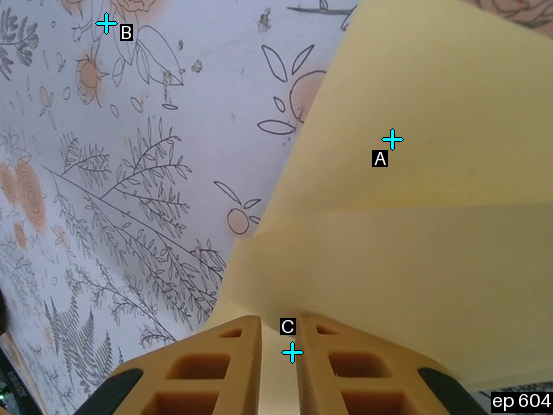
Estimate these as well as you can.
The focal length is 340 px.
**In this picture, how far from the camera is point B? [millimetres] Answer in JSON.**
{"result_mm": 118}

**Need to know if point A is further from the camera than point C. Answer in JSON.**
{"result": false}

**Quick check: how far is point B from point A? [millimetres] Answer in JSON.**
{"result_mm": 110}

